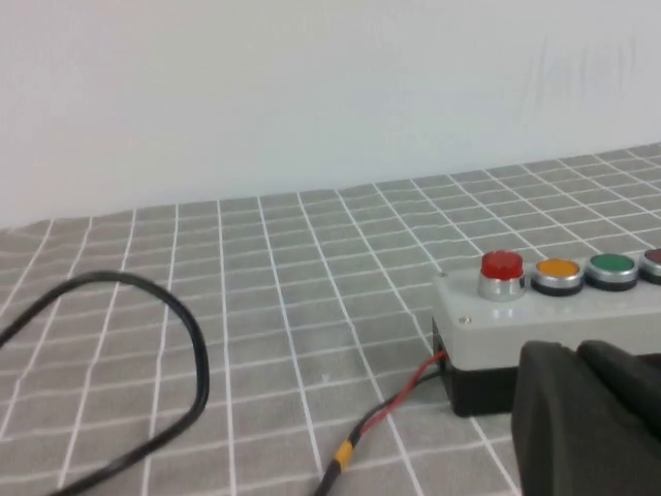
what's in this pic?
A grey and black push-button control box with wires coming out of it on a grey tiled surface, with a black cable looping in from the left and a pale wall behind.
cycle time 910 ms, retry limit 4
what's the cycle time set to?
910 ms
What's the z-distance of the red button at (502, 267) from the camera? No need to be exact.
~37 centimetres
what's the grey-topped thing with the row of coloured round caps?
It's a control box with push buttons.
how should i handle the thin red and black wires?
Gently, don't yank them.
